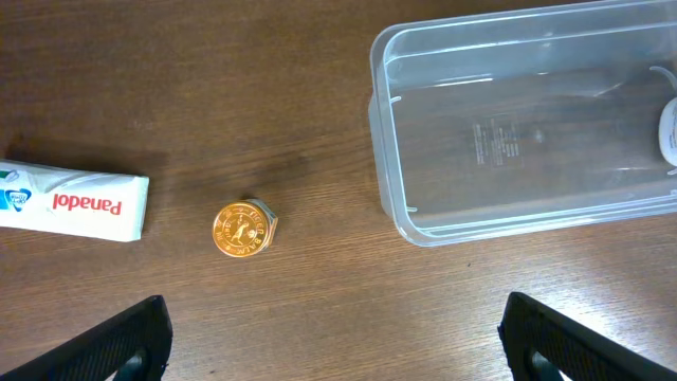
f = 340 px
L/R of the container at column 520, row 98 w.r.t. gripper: right
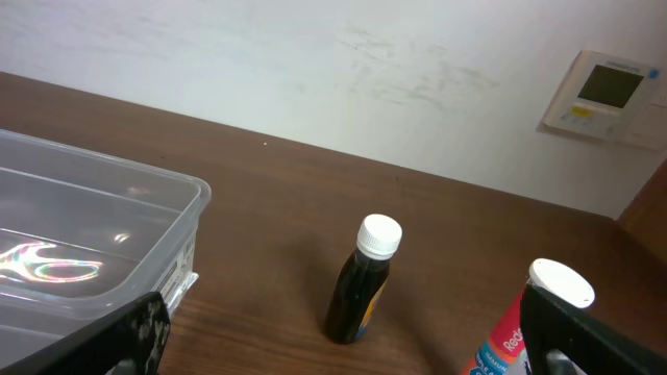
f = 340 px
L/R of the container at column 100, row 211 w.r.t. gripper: left
